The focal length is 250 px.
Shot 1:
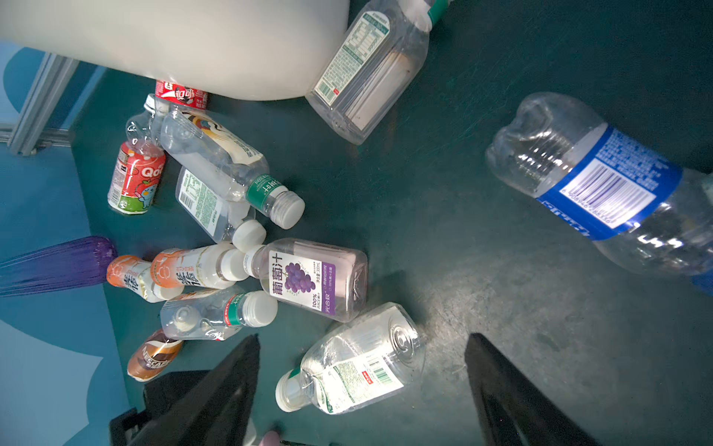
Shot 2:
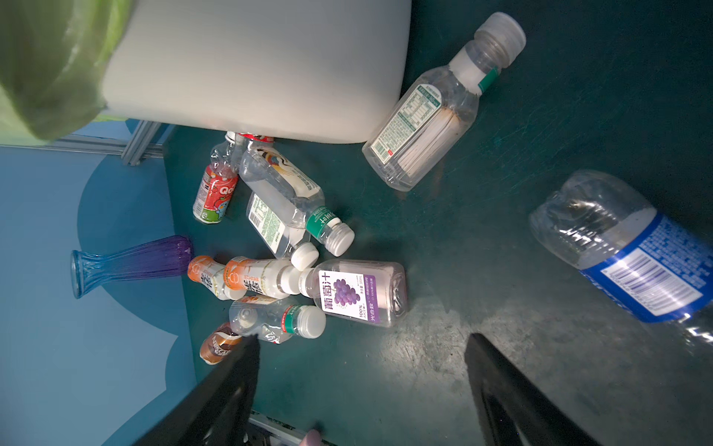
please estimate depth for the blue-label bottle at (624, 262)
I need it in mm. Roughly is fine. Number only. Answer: 152
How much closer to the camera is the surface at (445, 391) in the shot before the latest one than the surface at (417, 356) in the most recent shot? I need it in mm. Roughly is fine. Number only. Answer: 51
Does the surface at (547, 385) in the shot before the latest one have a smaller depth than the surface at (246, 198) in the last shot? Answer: yes
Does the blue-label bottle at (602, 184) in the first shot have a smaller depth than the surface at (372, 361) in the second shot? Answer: yes
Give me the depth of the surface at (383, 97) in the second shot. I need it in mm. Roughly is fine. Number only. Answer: 257
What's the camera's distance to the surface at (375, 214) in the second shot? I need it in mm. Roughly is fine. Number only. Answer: 328
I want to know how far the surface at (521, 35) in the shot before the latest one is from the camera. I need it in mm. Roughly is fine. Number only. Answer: 199
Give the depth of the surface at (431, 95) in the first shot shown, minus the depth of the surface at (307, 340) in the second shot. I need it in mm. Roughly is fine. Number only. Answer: -191
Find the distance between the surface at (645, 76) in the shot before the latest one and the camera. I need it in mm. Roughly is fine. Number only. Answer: 169
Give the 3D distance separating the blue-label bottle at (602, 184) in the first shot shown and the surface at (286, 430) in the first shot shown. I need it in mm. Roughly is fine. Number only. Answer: 459
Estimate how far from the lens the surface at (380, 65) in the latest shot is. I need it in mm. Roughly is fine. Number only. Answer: 240
